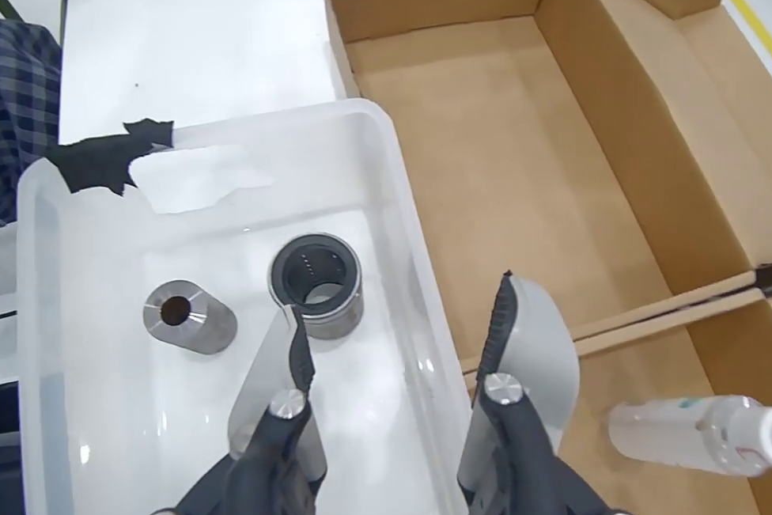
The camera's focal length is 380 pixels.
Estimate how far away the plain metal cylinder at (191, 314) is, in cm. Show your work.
True size ≈ 3.6 cm
Endpoints: (181, 346), (200, 288)
Size in the image = √((200 − 181)² + (346 − 288)²) = 61 px
Distance = focal length × true size ÷ size in the image = 380 × 3.6 ÷ 61 = 22.4 cm
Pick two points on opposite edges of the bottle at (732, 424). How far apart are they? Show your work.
True size ≈ 3.8 cm
Endpoints: (730, 474), (734, 395)
Size in the image = √((734 − 730)² + (474 − 395)²) = 79 px
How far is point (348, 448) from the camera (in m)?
0.253
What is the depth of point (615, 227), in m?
0.305
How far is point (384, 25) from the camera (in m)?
0.327
